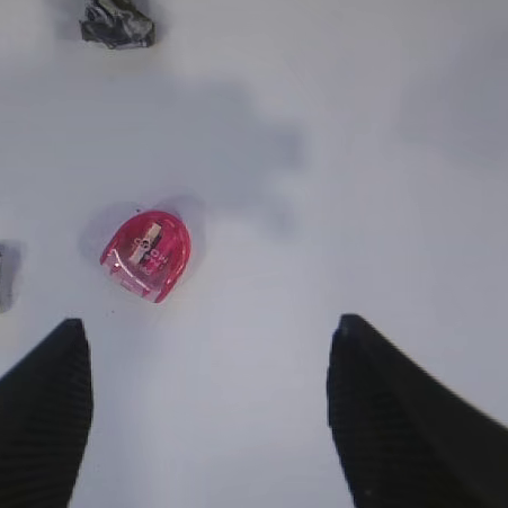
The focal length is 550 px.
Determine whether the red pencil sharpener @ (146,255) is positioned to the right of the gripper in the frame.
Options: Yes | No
No
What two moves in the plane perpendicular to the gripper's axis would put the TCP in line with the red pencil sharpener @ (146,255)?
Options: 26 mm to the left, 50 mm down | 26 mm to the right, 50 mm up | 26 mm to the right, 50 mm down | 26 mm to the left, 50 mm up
26 mm to the left, 50 mm down
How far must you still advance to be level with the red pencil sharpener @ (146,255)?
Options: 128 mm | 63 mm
128 mm
